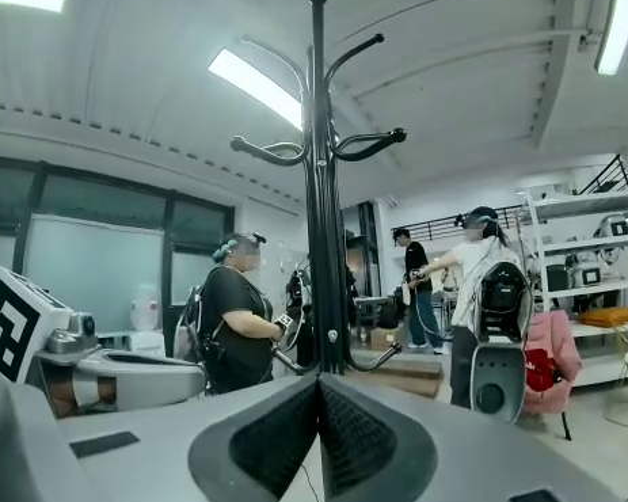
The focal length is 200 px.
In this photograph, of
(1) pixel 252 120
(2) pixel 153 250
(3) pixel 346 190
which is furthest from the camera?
(3) pixel 346 190

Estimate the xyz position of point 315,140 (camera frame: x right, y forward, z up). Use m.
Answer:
(0.002, 0.306, 0.175)

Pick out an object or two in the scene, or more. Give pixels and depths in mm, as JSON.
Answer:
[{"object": "rack", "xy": [322, 196], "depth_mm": 292}]

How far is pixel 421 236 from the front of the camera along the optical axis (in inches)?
243.07

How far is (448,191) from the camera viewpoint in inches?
221.50

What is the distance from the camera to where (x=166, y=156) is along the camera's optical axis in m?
2.051

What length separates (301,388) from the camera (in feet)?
0.287

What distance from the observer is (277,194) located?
3363 millimetres

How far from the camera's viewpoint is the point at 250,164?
2.591m

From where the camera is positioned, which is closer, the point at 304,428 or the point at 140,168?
the point at 304,428

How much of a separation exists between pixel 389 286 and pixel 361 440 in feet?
23.492

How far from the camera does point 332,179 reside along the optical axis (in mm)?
302

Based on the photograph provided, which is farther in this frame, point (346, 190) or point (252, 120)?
point (346, 190)

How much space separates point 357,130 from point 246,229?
6.406 feet

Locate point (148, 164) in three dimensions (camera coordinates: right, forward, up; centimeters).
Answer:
(-186.0, 189.4, 101.5)

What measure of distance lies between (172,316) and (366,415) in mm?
2846

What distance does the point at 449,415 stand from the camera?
0.178ft

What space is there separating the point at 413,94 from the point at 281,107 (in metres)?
1.211
